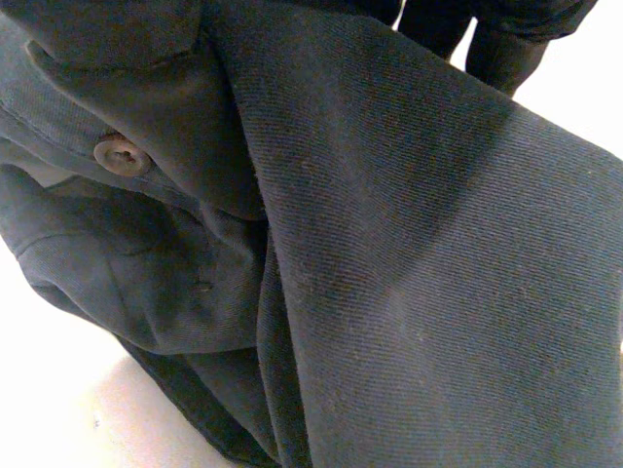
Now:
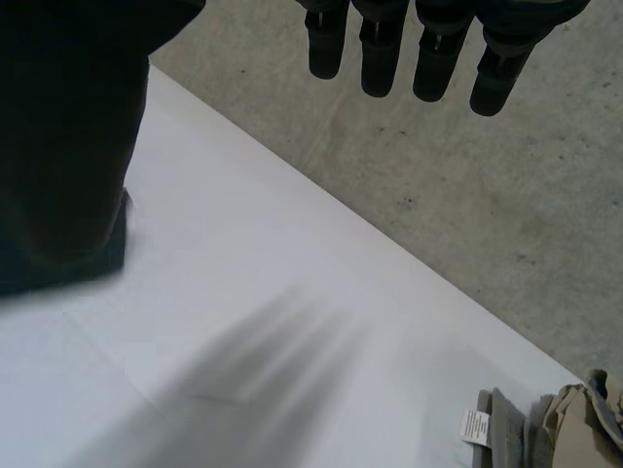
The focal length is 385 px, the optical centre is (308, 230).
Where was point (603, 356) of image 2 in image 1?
out of view
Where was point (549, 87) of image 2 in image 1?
out of view
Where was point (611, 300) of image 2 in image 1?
out of view
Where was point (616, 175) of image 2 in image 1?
out of view
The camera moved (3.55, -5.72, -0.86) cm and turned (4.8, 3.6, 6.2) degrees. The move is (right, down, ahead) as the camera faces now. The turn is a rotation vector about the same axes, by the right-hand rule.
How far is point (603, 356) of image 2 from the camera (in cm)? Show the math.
Match in image 1: out of view, so can't triangulate
Estimated depth ≈ 59.8 cm
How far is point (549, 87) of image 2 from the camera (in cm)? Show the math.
Match in image 1: out of view, so can't triangulate
Estimated depth ≈ 55.6 cm
